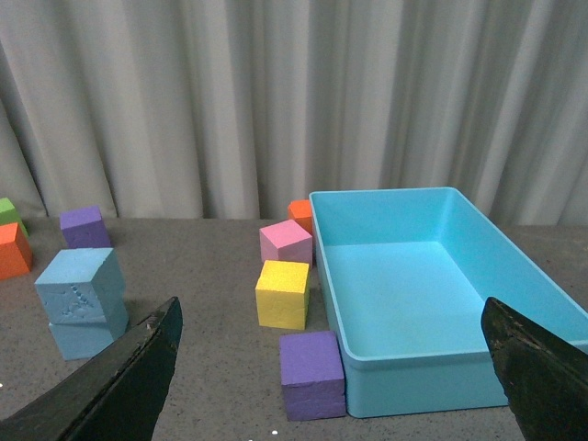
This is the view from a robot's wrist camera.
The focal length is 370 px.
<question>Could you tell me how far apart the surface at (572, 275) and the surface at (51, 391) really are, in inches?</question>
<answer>~27.2 inches</answer>
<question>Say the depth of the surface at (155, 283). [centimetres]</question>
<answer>~54.7 centimetres</answer>
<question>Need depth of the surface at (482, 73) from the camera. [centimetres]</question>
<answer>~60.9 centimetres</answer>
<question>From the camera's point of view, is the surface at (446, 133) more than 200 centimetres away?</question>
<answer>nope</answer>
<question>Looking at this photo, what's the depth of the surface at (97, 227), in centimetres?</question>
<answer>~59.2 centimetres</answer>
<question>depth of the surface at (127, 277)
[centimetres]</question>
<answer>~56.0 centimetres</answer>
